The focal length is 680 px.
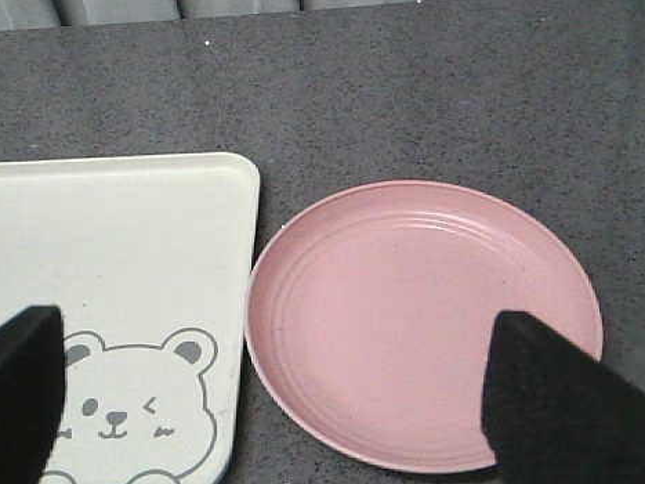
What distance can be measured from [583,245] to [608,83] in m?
0.189

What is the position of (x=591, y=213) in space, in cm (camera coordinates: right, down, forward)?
(18.3, -2.0, 48.0)

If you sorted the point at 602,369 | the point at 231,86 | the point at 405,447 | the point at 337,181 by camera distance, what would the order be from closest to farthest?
the point at 602,369 < the point at 405,447 < the point at 337,181 < the point at 231,86

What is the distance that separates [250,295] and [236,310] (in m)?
0.027

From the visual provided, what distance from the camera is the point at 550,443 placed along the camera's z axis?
103mm

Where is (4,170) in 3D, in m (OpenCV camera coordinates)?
(-0.257, -0.057, 0.539)

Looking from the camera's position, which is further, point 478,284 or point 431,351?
point 478,284

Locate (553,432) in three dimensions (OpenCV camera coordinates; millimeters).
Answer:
(32, 27, 102)

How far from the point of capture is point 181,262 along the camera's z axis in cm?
46.6

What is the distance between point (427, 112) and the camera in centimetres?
56.7

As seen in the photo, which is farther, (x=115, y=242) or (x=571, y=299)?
(x=115, y=242)

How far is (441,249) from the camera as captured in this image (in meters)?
0.453

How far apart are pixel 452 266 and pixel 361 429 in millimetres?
127

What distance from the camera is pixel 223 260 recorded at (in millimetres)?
462

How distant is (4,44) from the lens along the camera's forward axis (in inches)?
27.41

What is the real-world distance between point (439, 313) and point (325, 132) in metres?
0.202

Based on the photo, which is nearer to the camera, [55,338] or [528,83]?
[55,338]

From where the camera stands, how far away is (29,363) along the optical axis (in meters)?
0.101

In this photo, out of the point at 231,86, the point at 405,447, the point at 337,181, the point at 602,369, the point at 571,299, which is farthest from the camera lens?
the point at 231,86

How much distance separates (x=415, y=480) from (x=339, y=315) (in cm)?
10.4

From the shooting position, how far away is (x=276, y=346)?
405 millimetres

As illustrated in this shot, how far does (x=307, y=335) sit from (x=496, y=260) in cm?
12.9

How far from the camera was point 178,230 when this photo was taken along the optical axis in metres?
0.485
